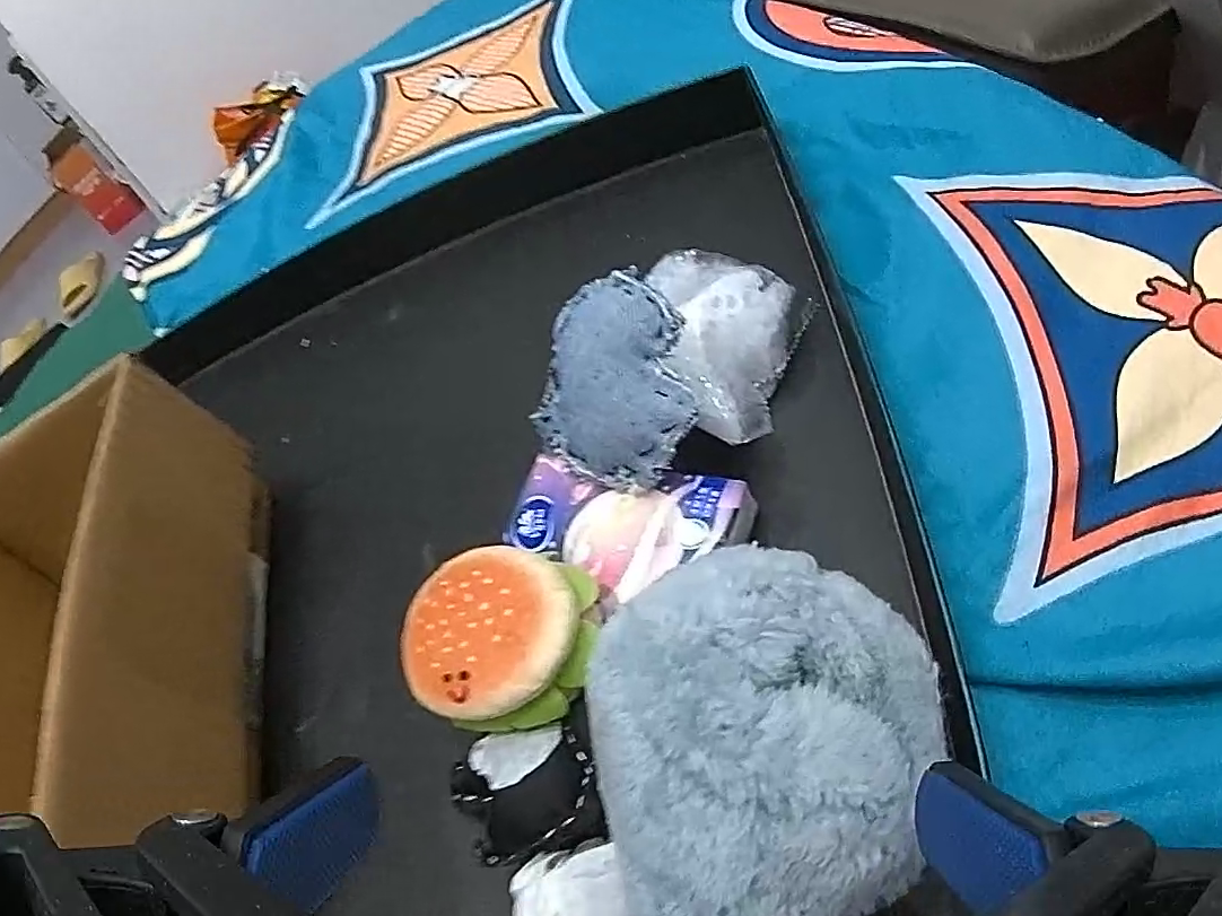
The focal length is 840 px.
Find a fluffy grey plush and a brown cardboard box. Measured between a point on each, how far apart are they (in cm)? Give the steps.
Fluffy grey plush: at (762, 701), depth: about 15.3 cm
Brown cardboard box: at (71, 629), depth: about 20.6 cm
Offset in the image plane: about 19.0 cm
Depth offset = 20.6 - 15.3 = 5.3 cm
Total distance = sqrt(offset in the image plane^2 + depth offset^2) = sqrt(19.0^2 + 5.3^2) = 19.7 cm
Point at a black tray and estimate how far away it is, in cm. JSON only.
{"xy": [380, 369], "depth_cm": 35.1}
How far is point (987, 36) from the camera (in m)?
0.355
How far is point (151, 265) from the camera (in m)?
0.508
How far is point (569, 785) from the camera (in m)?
0.213
